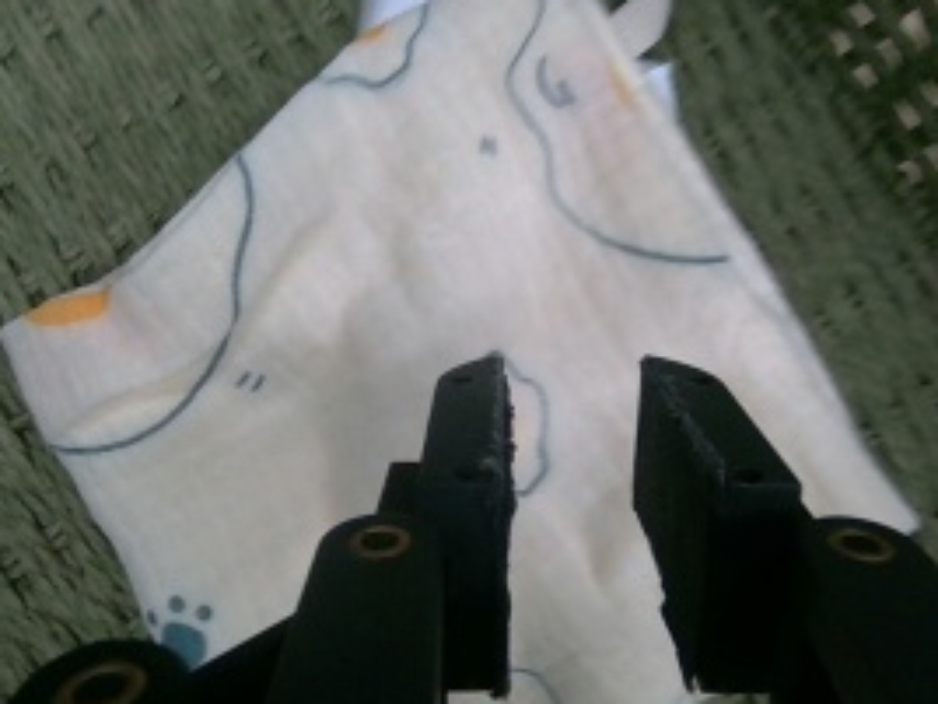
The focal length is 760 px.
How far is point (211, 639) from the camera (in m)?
0.156
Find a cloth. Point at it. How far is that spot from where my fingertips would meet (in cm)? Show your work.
Where the fingertips would meet: at (572, 425), depth ≈ 11.4 cm
Cloth: at (467, 208), depth ≈ 15.9 cm
Forward = object depth - fingertip depth = 15.9 - 11.4 = 4.5 cm
Right of the fingertips ≈ -1.8 cm
Down from the fingertips ≈ -4.2 cm
Straight-line distance = √(forward² + right² + down²) = √(4.5² + (-1.8)² + (-4.2)²) = 6.4 cm
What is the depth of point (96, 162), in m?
0.173
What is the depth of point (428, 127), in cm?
15.7
